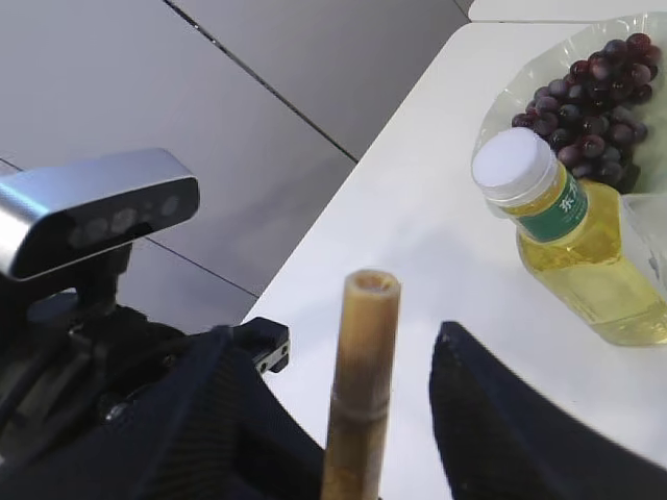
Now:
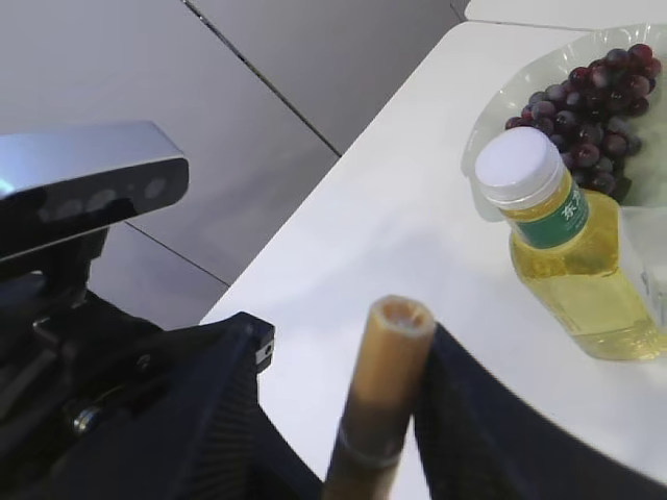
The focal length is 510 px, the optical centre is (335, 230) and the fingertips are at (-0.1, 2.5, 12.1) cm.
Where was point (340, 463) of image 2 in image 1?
[334, 423]
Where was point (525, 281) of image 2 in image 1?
[535, 274]
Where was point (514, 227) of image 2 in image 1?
[517, 223]
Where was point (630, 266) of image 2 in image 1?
[634, 252]
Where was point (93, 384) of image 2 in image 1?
[121, 382]
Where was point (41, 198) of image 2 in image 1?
[70, 219]
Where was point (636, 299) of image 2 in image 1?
[645, 284]
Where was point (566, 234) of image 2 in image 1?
[566, 227]
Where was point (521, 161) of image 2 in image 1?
[515, 161]
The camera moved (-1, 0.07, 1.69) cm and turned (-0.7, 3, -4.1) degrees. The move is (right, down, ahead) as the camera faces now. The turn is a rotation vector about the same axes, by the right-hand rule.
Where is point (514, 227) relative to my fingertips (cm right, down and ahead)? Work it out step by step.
Match in image 1: (517, 223)
Lens distortion: small
Without the rotation = (517, 223) rotated by (0.7, -3, 4.1) degrees = (488, 229)
Shift in x = 488 - 514 = -26 px
Pixels from centre = 488 - 335 = 153 px
Depth = (focal length · move right - pixels from centre · move ahead) / shift = (510 · (-1) - 153 · 1.69) / (-26) = (-510 - 258.57) / (-26) = -768.57 / (-26) = 29.6 cm
Right of the camera = (x - centre x) · depth / focal length = (514 - 335) · 29.6 / 510 = 10.4 cm
Down from the camera = (y - centre y) · depth / focal length = (227 - 230) · 29.6 / 510 = -0.2 cm
Offset = (right, down, depth) - fingertips = (10.4, -0.2, 29.6) - (-0.1, 2.5, 12.1) = (10.5, -2.7, 17.5) cm
Would the fingertips close on that exact spot? no
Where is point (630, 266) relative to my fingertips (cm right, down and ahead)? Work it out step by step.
Match in image 1: (634, 252)
Lens distortion: small
Without the rotation = (634, 252) rotated by (0.7, -3, 4.1) degrees = (597, 265)
Shift in x = 597 - 630 = -33 px
Pixels from centre = 597 - 335 = 262 px
Depth = (focal length · move right - pixels from centre · move ahead) / shift = (510 · (-1) - 262 · 1.69) / (-33) = (-510 - 442.78) / (-33) = -952.78 / (-33) = 28.9 cm
Right of the camera ≈ 16.5 cm
Down from the camera ≈ 2.0 cm
Offset = (right, down, depth) - fingertips = (16.5, 2.0, 28.9) - (-0.1, 2.5, 12.1) = (16.6, -0.5, 16.8) cm
Would the fingertips close on that exact spot? no
